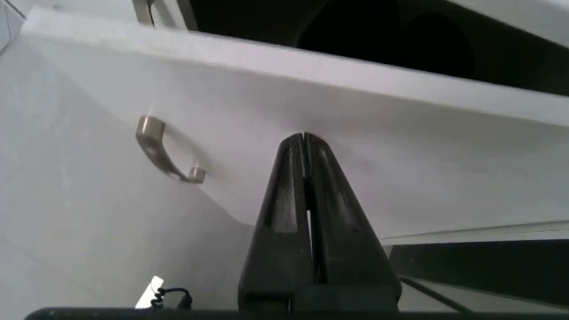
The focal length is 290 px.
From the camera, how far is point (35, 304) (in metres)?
0.52

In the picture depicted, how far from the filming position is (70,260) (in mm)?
523

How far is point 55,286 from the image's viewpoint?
0.51 m

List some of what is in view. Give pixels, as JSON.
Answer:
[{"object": "door handle", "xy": [158, 154]}]
